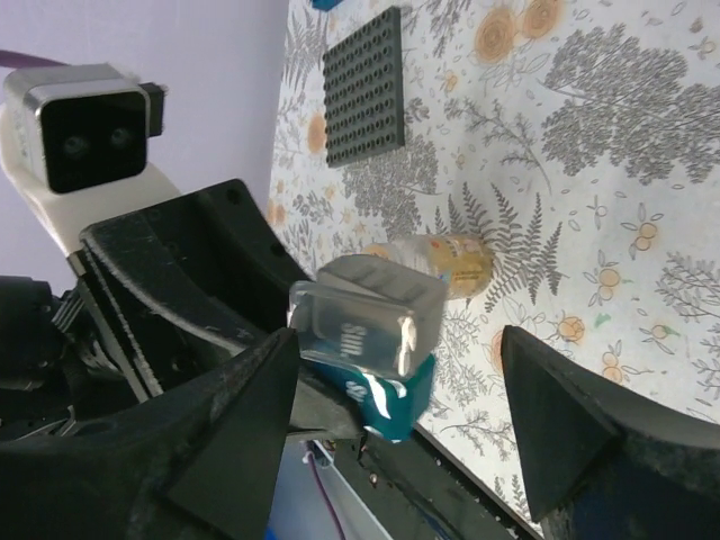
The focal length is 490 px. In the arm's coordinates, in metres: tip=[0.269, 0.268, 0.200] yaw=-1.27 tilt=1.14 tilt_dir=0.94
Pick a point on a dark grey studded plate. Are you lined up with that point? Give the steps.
Dark grey studded plate: pixel (362, 61)
Where the gripper would land if it went straight down: (399, 335)
Error right in the image ≈ -0.296 m
Error up in the image ≈ 0.211 m
Image right, in the arm's axes = (cos(yaw), sin(yaw)) = (cos(-1.27), sin(-1.27)) = (0.296, -0.955)
Image up, in the arm's axes = (-sin(yaw), cos(yaw)) = (0.955, 0.296)
Move = error right · image right + error up · image up = -0.296 · (0.296, -0.955) + 0.211 · (0.955, 0.296) = (0.114, 0.345) m
Goal = tip + move = (0.269, 0.268) + (0.114, 0.345) = (0.383, 0.613) m
Length of the move = √(0.114² + 0.345²) = 0.363 m
Lined up (within 0.02 m)? 0.363 ≥ 0.02, so no
